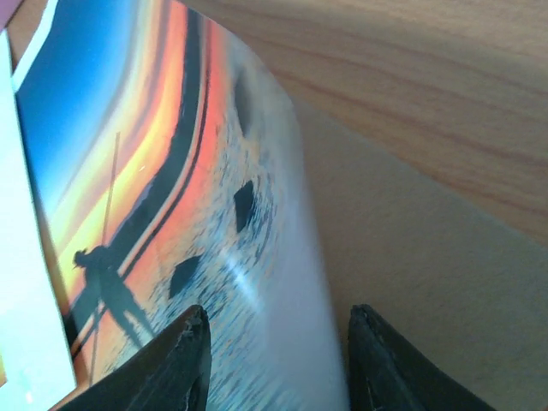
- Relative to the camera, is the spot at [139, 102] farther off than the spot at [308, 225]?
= yes
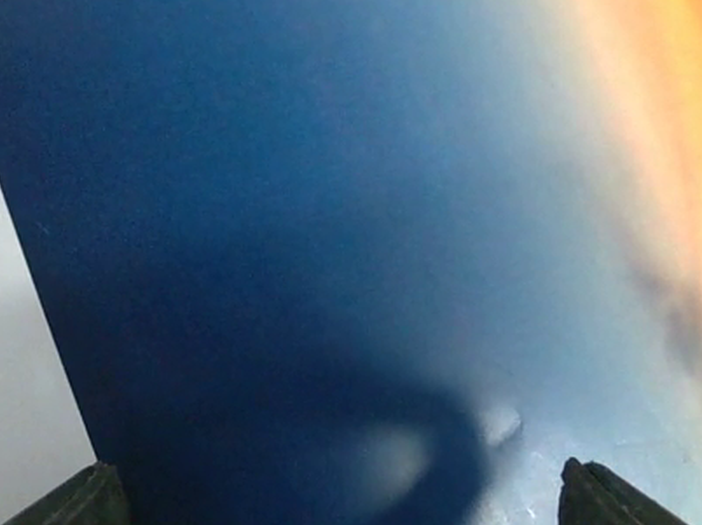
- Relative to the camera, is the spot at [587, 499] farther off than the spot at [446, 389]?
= no
